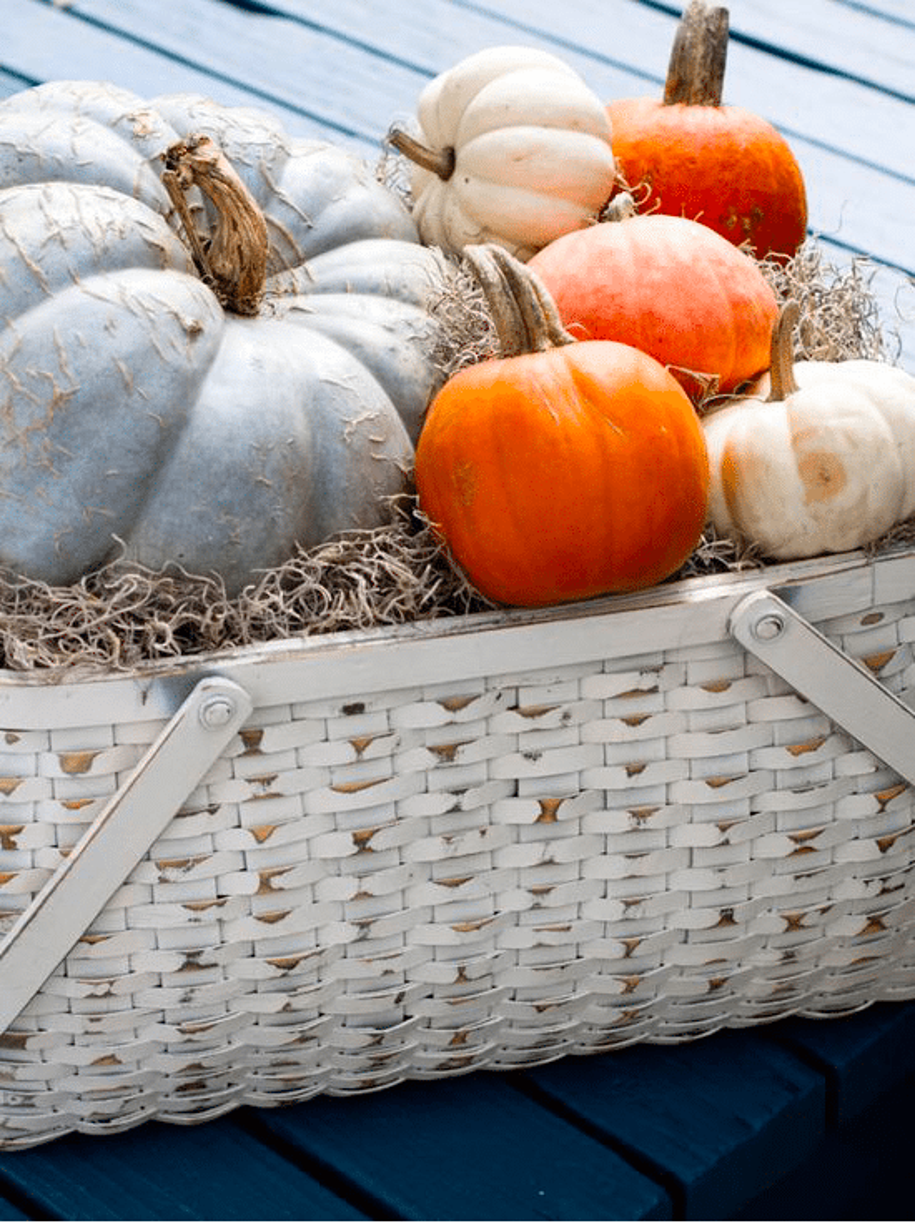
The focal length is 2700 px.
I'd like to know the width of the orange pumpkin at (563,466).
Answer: 4.1 inches.
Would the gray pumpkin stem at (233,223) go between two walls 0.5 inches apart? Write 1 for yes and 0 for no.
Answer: 0
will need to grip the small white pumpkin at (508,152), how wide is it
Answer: 3.2 inches.
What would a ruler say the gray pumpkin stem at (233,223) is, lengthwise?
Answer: 2.7 inches.
